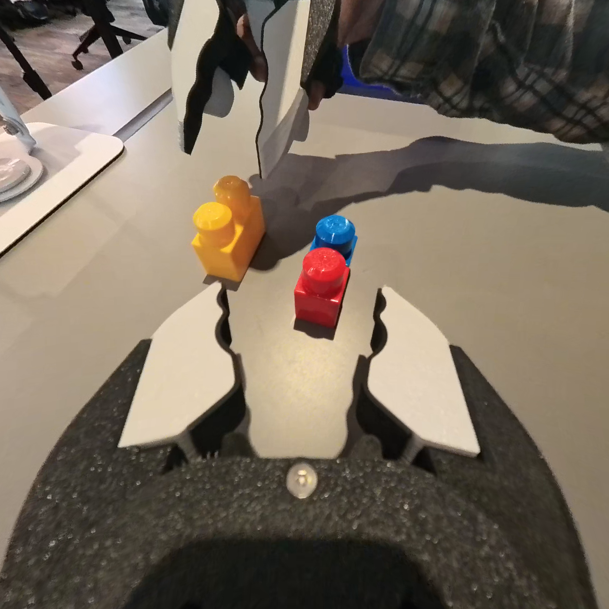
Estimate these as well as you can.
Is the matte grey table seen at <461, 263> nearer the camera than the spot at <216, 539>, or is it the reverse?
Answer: the spot at <216, 539>
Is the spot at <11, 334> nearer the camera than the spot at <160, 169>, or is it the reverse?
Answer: the spot at <11, 334>
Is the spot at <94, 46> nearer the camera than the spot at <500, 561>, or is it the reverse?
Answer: the spot at <500, 561>
